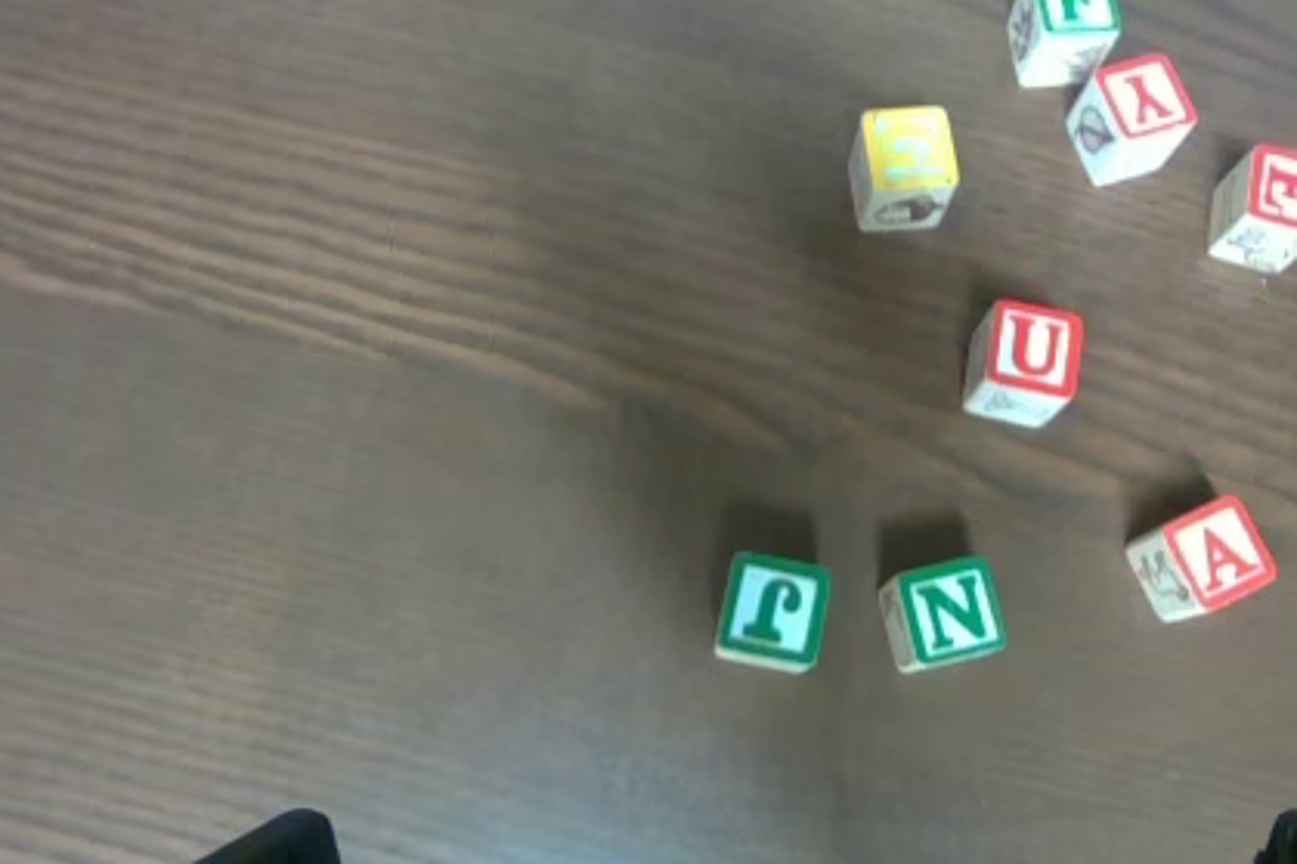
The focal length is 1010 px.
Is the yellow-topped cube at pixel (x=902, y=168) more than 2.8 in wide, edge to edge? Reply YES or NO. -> NO
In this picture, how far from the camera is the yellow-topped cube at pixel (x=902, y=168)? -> That's 34.6 cm.
